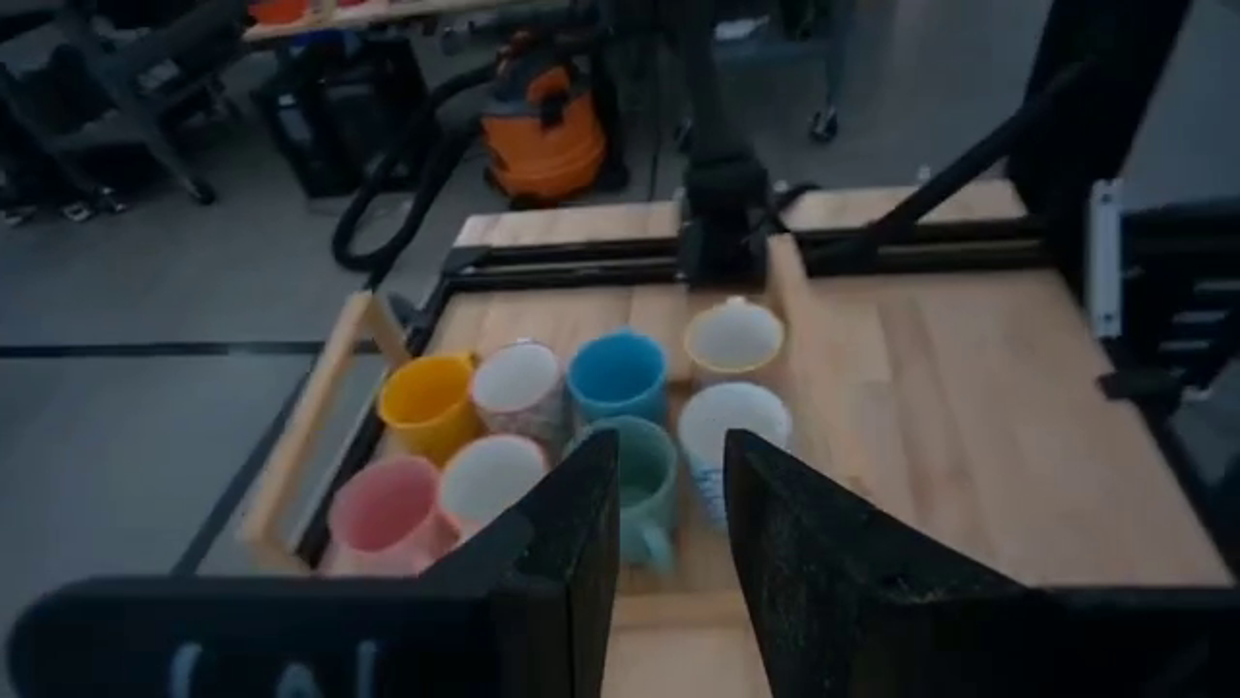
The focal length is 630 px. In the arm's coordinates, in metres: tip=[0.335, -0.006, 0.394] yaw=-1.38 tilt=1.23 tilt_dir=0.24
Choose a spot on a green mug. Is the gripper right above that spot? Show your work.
Green mug: at (648, 446)
Spot straight below the gripper: below the image
Gap right in the image ≈ -0.034 m
Gap up in the image ≈ 0.261 m
Image right, in the arm's axes = (cos(yaw), sin(yaw)) = (cos(-1.38), sin(-1.38)) = (0.190, -0.982)
Image up, in the arm's axes = (-sin(yaw), cos(yaw)) = (0.982, 0.190)
Move = gap right × image right + gap up × image up = -0.034 × (0.190, -0.982) + 0.261 × (0.982, 0.190) = (0.250, 0.083) m
Goal = tip + move = (0.335, -0.006) + (0.250, 0.083) = (0.585, 0.077) m
Length of the move = √(0.250² + 0.083²) = 0.263 m
Lined up (within 0.02 m)? 0.263 ≥ 0.02, so no
